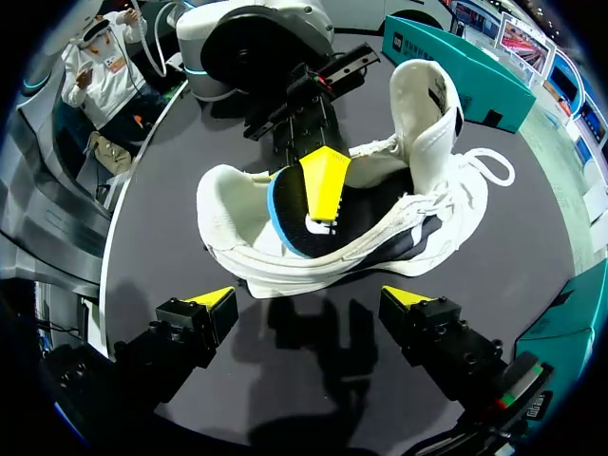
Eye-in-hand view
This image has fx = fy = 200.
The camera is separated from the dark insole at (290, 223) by 0.104 m.
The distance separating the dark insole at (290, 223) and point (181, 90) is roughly 0.641 m.
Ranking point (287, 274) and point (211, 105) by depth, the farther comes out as point (211, 105).
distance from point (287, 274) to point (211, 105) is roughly 0.408 m
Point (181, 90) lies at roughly 0.435 m from the camera.
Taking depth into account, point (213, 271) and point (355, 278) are 0.148 m apart.
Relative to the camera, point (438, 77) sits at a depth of 0.069 m.
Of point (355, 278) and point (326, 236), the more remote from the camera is point (355, 278).
